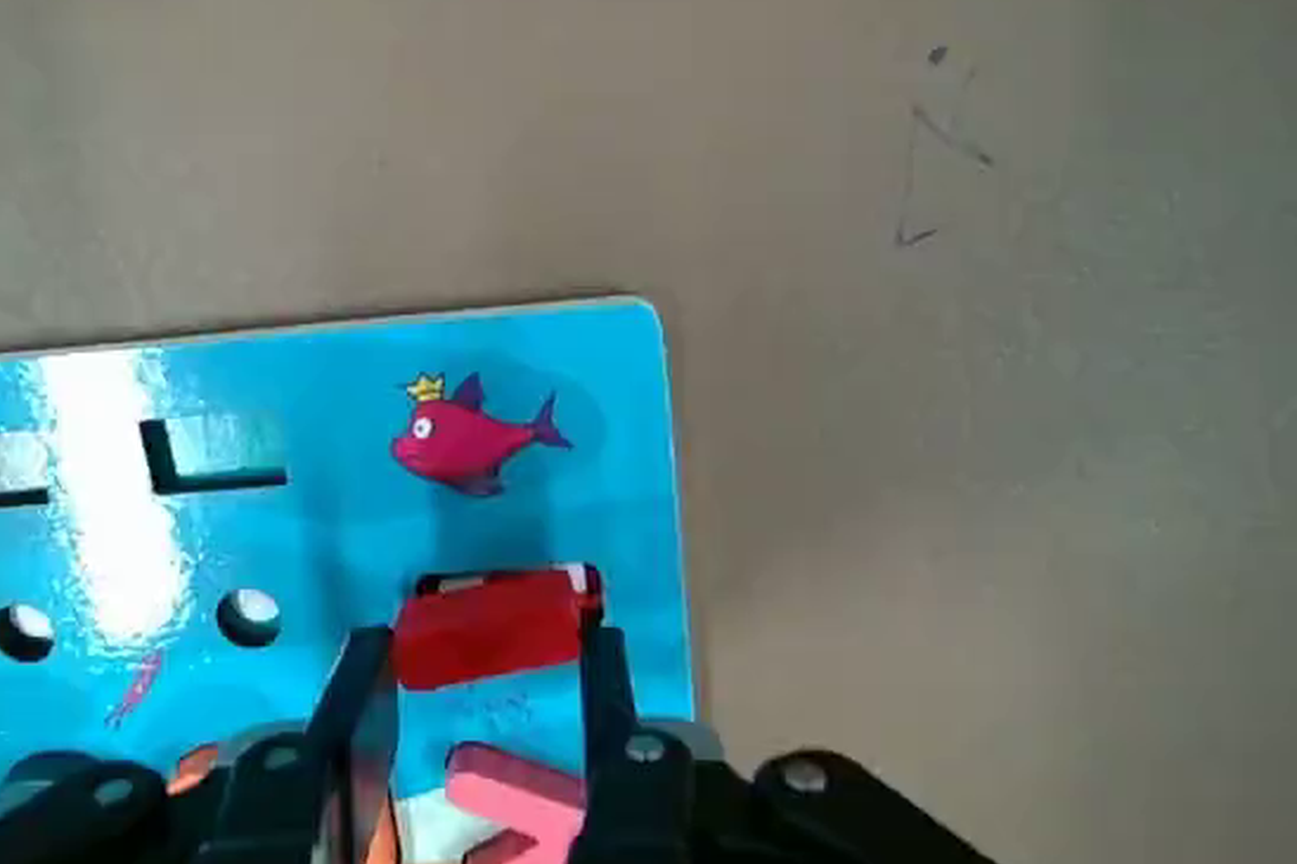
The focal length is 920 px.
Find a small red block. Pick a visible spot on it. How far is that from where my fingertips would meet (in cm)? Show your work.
Where the fingertips would meet: pixel (492, 668), depth ≈ 15.6 cm
Small red block: pixel (488, 628), depth ≈ 14.6 cm
Forward = object depth - fingertip depth = 14.6 - 15.6 = -1.0 cm
Right of the fingertips ≈ 0.0 cm
Down from the fingertips ≈ -1.0 cm
Straight-line distance = sqrt(forward^2 + right^2 + down^2) = sqrt((-1.0)^2 + 0.0^2 + (-1.0)^2) = 1.4 cm
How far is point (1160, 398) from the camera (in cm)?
15.5
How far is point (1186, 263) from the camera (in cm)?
14.9
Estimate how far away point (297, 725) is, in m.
0.167
